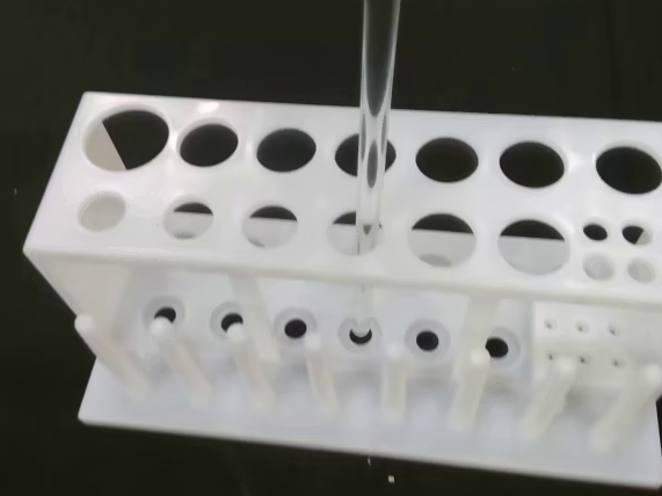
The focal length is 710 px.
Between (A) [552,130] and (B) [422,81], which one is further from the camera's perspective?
(B) [422,81]

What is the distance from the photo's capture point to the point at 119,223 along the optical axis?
0.782ft

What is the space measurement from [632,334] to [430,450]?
0.298 ft

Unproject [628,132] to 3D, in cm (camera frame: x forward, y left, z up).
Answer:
(24.4, -10.1, 3.9)

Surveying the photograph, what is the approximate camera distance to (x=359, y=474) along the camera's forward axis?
278 millimetres

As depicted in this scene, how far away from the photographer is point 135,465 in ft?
0.935

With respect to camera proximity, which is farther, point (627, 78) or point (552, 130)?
point (627, 78)

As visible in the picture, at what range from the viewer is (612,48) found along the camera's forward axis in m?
0.393

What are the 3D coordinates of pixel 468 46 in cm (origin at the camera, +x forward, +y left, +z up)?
(39.9, -7.7, 11.3)

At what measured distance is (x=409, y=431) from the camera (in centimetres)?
28.0

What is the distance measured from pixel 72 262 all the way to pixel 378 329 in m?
0.128

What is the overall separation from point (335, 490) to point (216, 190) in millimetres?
125

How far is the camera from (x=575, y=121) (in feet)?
0.814

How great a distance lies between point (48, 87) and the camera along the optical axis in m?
0.398

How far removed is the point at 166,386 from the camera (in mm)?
295

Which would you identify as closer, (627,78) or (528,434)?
(528,434)

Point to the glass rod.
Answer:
(373, 106)

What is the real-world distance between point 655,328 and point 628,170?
0.419 ft
